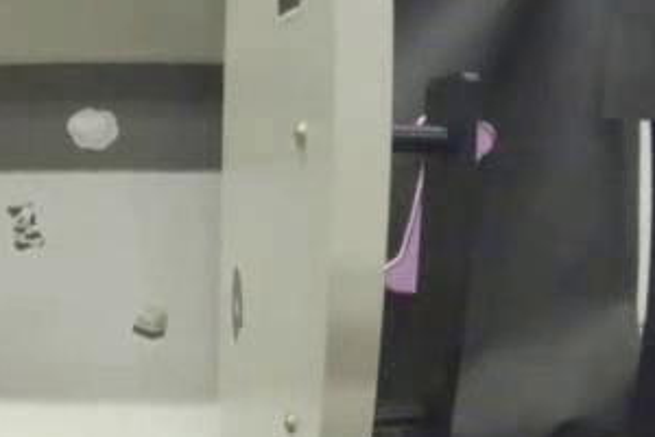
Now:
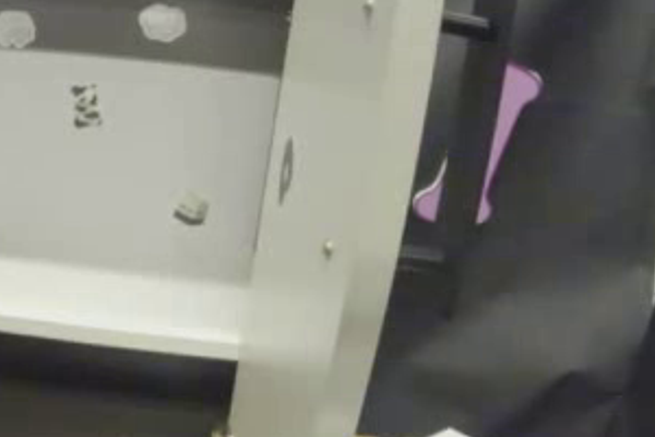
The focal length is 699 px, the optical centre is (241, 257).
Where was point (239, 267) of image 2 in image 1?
[205, 382]
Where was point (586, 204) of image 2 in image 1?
[556, 248]
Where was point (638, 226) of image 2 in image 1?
[612, 261]
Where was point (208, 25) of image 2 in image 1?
[139, 125]
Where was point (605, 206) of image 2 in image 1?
[576, 247]
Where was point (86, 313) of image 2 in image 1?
out of view
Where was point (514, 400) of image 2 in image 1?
out of view
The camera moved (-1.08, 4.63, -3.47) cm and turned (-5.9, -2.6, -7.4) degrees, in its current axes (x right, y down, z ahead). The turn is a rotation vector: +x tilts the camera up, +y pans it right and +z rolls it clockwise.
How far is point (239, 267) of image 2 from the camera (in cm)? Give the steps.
In image 1: (205, 382)
Lens distortion: too large to triangulate
Depth ≈ 74.9 cm
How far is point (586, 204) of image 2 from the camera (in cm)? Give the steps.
In image 1: (556, 248)
Lens distortion: too large to triangulate
Depth ≈ 105.1 cm
